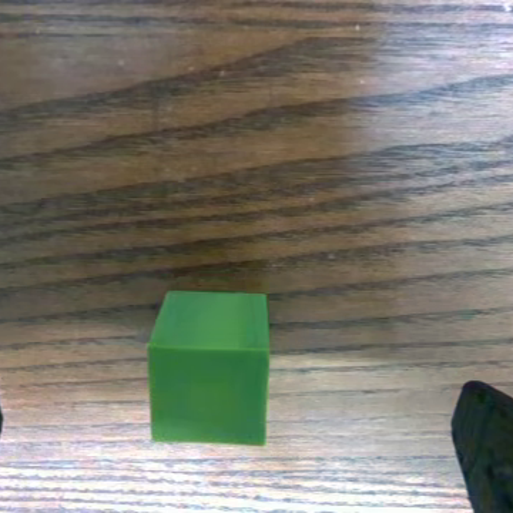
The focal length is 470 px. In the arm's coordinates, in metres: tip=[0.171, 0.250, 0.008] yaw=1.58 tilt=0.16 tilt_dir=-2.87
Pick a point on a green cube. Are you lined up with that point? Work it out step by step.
Green cube: at (211, 362)
Where the gripper would land: (223, 404)
Error right in the image ≈ -0.003 m
Error up in the image ≈ 0.010 m
Image right, in the arm's axes = (cos(yaw), sin(yaw)) = (cos(1.58), sin(1.58)) = (-0.009, 1.000)
Image up, in the arm's axes = (-sin(yaw), cos(yaw)) = (-1.000, -0.009)
Move = error right × image right + error up × image up = -0.003 × (-0.009, 1.000) + 0.010 × (-1.000, -0.009) = (-0.010, -0.003) m
Target = tip + move = (0.171, 0.250) + (-0.010, -0.003) = (0.161, 0.247) m
Distance to move = √((-0.010)² + (-0.003)²) = 0.010 m
Lined up (within 0.02 m)? 0.010 < 0.02, so yes
